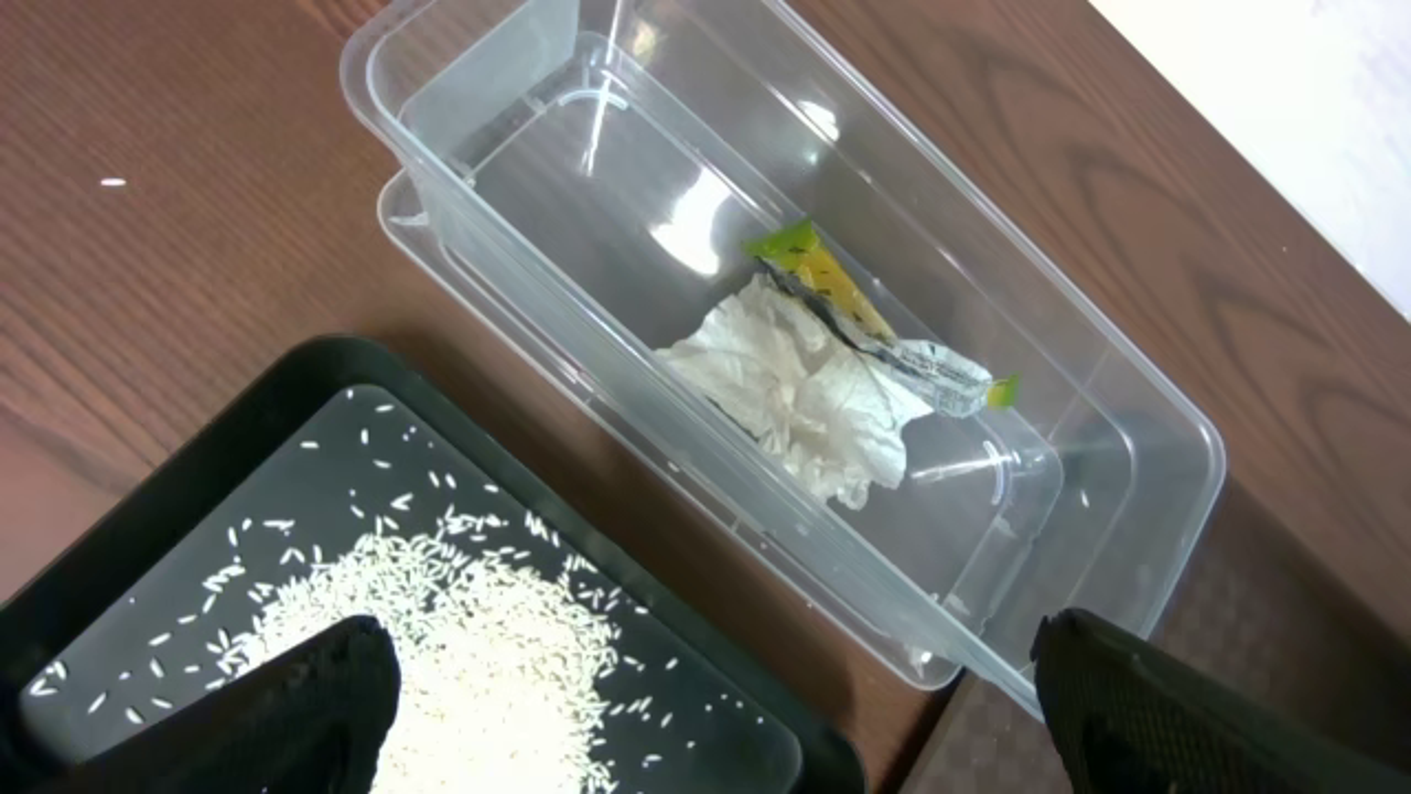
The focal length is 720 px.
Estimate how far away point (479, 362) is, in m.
0.303
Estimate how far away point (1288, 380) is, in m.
0.432
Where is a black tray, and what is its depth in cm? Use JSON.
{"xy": [111, 596], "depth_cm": 25.0}
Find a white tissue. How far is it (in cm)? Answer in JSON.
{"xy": [810, 395], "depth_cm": 29.6}
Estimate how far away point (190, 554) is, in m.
0.260
